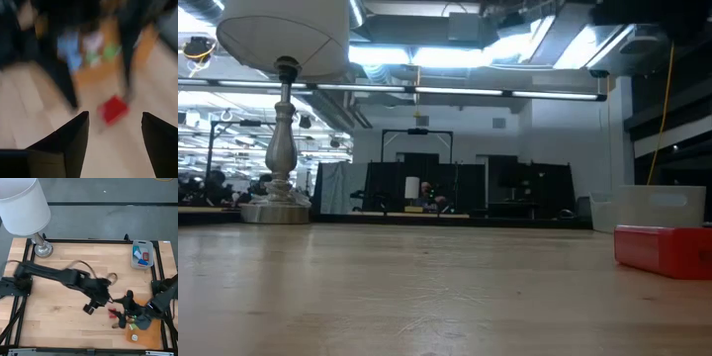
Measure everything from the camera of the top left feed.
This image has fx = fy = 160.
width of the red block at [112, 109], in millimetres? 54 millimeters
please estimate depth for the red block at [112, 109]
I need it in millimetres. 330 millimeters
